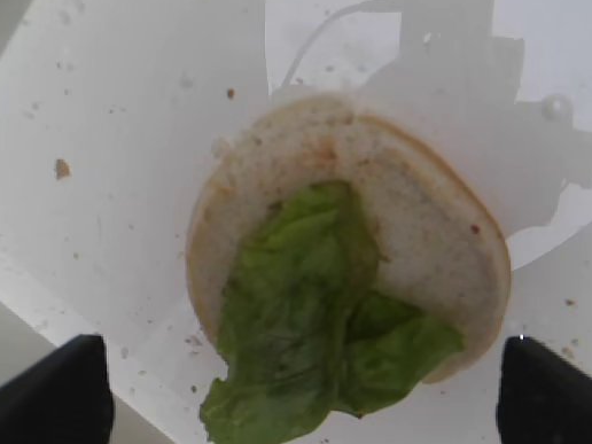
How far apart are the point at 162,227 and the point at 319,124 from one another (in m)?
0.062

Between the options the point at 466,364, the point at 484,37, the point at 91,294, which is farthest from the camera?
the point at 91,294

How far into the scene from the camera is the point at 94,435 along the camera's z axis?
0.365 ft

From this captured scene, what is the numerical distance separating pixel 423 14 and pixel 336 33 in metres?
0.021

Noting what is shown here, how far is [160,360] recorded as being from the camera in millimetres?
196

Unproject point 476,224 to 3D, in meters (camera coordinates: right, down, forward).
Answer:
(0.045, 0.001, 0.138)

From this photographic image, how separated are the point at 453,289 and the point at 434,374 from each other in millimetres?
27

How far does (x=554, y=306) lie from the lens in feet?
0.510

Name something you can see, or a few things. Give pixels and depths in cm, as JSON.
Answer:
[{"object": "cream tray", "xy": [109, 104], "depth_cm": 16.0}, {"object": "crinkled green lettuce", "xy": [301, 312], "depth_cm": 14.3}]

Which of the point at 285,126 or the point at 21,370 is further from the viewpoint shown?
the point at 21,370

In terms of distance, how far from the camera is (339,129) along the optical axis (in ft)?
0.464

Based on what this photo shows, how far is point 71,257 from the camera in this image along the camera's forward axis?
18.5cm

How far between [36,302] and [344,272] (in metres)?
0.117

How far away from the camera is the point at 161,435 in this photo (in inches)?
8.27

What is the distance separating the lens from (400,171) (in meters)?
0.138

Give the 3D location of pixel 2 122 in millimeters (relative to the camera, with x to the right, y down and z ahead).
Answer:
(-87, -30, 170)

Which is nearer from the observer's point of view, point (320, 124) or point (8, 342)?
point (320, 124)

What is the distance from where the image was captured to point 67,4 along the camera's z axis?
151 mm
